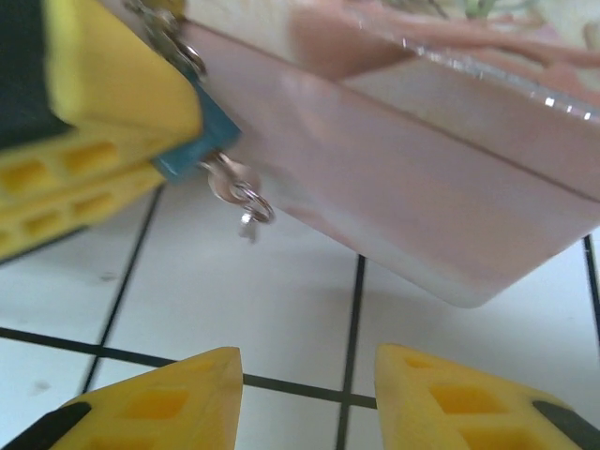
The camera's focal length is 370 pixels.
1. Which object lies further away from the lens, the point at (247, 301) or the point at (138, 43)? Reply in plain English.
My answer is the point at (247, 301).
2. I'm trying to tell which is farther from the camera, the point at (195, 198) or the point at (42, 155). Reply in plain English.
The point at (195, 198), it's more distant.
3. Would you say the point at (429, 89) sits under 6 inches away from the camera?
yes
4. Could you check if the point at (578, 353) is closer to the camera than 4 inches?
no
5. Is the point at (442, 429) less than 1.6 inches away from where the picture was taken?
no
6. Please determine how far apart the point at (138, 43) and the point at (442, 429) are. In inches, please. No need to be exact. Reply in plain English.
Close to 4 inches.
